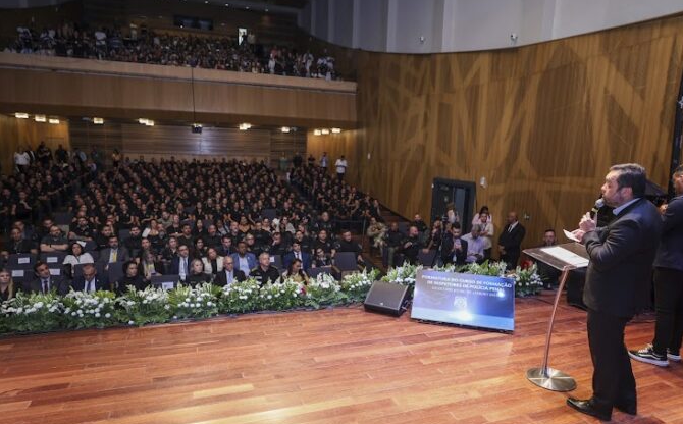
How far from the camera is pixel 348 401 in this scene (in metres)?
2.56

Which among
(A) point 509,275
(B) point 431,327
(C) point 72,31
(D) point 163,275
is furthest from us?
(C) point 72,31

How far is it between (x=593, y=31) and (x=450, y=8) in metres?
3.65

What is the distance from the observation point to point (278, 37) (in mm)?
21649

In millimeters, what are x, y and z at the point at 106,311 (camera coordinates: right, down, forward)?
(-1995, 845, 3632)

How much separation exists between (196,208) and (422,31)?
679 centimetres

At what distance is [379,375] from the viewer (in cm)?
285

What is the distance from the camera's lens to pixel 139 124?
1826 centimetres

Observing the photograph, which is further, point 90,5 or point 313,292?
point 90,5

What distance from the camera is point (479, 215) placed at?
7.32 meters

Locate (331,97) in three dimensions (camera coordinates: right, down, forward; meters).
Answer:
(-0.33, -3.92, 14.67)

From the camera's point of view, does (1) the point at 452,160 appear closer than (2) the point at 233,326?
No

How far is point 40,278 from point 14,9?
38.9ft

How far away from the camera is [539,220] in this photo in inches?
287

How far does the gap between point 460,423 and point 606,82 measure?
5794 millimetres

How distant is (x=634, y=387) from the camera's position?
7.75 ft

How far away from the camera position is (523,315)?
158 inches

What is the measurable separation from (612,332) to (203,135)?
19.0 metres

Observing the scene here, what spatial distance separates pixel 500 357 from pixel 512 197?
212 inches

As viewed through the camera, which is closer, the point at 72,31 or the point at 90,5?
the point at 72,31

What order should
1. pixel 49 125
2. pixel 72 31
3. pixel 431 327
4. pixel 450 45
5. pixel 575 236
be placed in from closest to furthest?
pixel 575 236, pixel 431 327, pixel 450 45, pixel 72 31, pixel 49 125

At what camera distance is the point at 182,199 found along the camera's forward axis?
34.2ft

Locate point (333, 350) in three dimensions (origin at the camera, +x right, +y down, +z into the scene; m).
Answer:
(-0.06, 1.04, 3.21)
